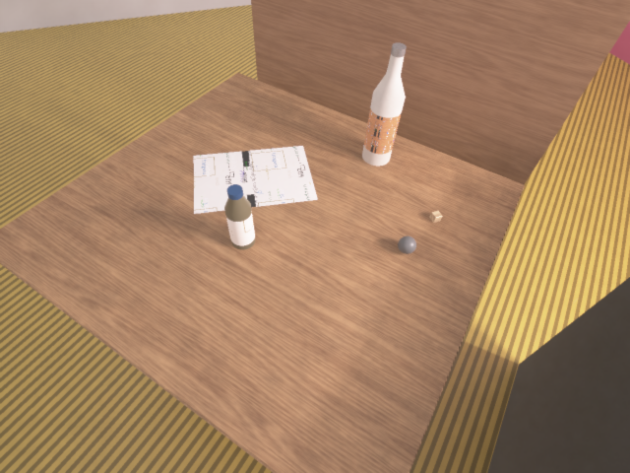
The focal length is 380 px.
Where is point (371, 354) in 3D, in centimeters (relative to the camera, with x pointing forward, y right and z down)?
(70.7, 10.4, 21.7)

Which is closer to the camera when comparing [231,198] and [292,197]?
[231,198]

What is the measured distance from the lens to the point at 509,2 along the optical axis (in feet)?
2.829

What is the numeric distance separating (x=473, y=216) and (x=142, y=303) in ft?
2.519

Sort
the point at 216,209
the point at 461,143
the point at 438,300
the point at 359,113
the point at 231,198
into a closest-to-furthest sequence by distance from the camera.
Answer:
1. the point at 231,198
2. the point at 438,300
3. the point at 216,209
4. the point at 461,143
5. the point at 359,113

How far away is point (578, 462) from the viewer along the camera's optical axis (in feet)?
2.771

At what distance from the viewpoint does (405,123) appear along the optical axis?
1213 mm

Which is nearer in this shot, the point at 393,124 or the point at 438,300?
the point at 438,300

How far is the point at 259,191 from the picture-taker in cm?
95.4

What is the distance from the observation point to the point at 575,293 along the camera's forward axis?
1.764 m

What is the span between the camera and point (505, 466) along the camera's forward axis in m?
1.192

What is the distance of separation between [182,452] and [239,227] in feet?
3.163

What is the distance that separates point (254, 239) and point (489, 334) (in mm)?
1232

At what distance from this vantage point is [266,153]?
1.045 m

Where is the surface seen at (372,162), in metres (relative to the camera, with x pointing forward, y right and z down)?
(1.025, 0.154, -0.198)

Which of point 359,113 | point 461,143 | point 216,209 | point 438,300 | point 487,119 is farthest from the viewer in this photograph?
point 359,113

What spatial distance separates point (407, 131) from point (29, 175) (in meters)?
2.040

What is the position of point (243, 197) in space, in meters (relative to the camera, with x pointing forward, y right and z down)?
(0.751, -0.140, -0.076)

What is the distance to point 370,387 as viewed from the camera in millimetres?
670

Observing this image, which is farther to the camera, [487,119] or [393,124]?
[487,119]

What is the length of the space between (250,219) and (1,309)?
146.8 centimetres

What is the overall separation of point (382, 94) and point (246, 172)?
38.6cm

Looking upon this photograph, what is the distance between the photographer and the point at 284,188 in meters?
0.964
